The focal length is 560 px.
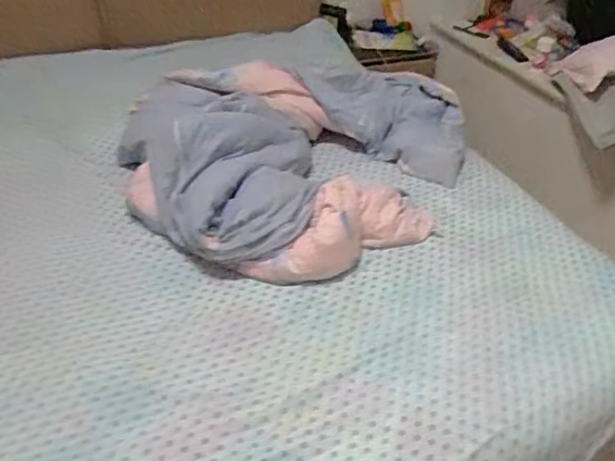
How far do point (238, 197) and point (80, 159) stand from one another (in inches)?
25.44

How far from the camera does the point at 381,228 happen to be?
1307mm

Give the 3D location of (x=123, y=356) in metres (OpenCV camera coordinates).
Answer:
(-0.334, 0.231, 1.046)

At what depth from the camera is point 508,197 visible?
1.508m

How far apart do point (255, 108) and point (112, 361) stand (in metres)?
0.677

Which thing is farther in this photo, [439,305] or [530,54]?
[530,54]

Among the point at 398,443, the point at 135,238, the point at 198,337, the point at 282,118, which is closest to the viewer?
the point at 398,443

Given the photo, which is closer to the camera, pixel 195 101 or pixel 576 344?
pixel 576 344

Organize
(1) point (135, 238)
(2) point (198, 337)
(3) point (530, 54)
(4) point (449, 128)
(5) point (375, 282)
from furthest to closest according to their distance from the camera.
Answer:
(3) point (530, 54), (4) point (449, 128), (1) point (135, 238), (5) point (375, 282), (2) point (198, 337)

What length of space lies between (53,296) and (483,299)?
89.9 centimetres

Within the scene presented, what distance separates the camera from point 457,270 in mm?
1248

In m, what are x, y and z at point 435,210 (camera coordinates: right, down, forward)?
(0.332, -0.052, 1.426)

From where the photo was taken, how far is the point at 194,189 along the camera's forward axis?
129.5cm

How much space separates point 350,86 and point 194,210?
29.23 inches

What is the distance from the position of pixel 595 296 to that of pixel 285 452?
2.522 ft

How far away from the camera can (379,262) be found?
1272 millimetres

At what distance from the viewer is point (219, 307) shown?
1139mm

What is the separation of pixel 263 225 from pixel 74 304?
409mm

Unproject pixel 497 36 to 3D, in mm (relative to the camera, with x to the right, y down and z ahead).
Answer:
(858, -876, 2463)

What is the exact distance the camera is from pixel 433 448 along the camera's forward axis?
2.929ft

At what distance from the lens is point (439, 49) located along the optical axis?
8.313 ft

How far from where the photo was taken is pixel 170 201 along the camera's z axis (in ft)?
4.191

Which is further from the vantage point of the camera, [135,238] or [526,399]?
[135,238]
